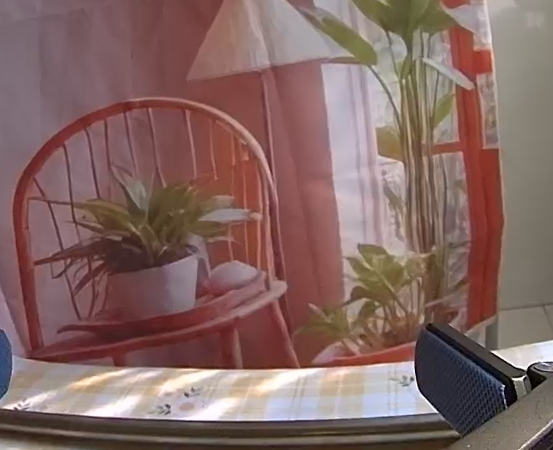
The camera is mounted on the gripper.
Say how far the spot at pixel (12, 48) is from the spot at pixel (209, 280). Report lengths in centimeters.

46.7 cm

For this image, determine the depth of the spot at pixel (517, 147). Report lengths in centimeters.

151.4 cm

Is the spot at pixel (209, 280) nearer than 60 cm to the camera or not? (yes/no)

no

